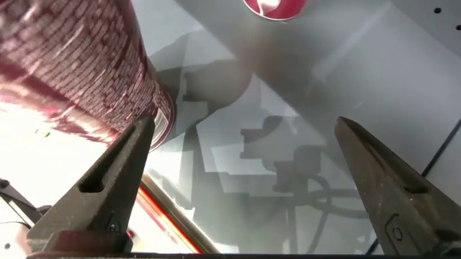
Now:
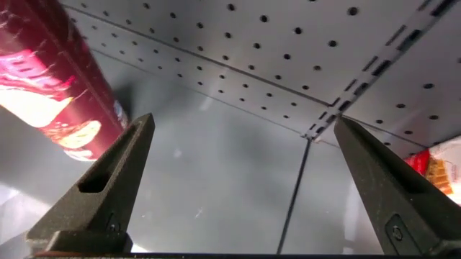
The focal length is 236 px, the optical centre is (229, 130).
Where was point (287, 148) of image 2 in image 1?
[450, 79]
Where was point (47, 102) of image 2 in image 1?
out of view
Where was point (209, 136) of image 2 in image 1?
[372, 37]
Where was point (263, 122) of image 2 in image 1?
[431, 44]
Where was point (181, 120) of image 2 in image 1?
[347, 11]
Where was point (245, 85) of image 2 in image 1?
out of view
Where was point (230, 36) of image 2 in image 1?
out of view
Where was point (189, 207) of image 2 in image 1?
[341, 94]
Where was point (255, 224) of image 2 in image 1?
[399, 134]
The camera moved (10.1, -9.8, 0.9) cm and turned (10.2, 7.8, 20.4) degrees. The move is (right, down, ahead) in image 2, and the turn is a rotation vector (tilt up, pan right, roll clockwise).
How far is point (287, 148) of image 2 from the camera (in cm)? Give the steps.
Same point in image 1: (450, 79)
Lens distortion: small
Corrected for the turn = (450, 79) rotated by (-10.2, -7.8, -20.4) degrees = (370, 66)
Shift in x = 370 - 287 = 83 px
Pixels from centre = 370 - 229 = 141 px
Depth = (focal length × move right - pixels from centre × move ahead) / shift = (236 × 10.1 - 141 × 0.9) / 83 = (2383.6 - 126.9) / 83 = 2256.7 / 83 = 27.2 cm
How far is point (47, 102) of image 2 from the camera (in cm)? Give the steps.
Same point in image 1: out of view, so can't triangulate
Depth by eye ≈ 14.6 cm
